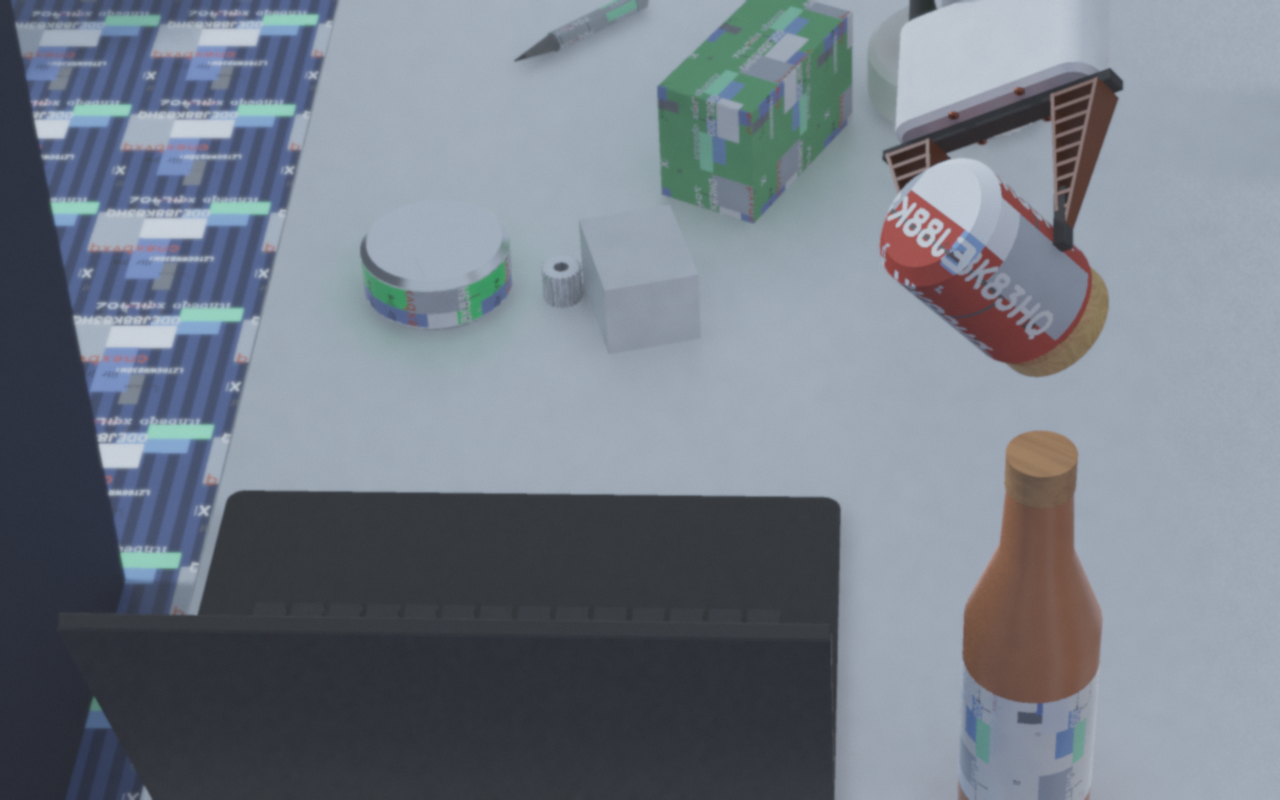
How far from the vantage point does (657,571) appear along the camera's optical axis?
156.4 centimetres

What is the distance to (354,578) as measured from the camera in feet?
5.148

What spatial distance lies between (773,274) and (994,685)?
48.1cm

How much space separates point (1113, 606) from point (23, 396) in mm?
1077

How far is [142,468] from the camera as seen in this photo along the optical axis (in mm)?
2801

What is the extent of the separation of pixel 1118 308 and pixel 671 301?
0.825 ft

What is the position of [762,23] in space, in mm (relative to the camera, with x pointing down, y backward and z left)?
(-222, -1833, -72)

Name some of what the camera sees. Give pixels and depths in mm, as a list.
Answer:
- bottle [1031, 641]: 1319 mm
- laptop [487, 675]: 1311 mm

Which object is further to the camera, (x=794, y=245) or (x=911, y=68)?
(x=794, y=245)

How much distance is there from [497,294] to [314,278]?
0.115m

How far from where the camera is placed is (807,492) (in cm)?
162.4

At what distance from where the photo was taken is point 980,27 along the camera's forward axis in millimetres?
1372

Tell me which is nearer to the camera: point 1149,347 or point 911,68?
point 911,68

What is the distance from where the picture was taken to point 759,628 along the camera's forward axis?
1268mm

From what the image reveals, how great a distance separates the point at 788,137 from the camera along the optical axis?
1.814 metres

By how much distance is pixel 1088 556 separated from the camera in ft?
5.174

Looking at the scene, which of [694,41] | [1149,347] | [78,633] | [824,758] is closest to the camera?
[78,633]

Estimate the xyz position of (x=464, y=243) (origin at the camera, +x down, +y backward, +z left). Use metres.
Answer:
(-0.088, -1.748, 0.099)
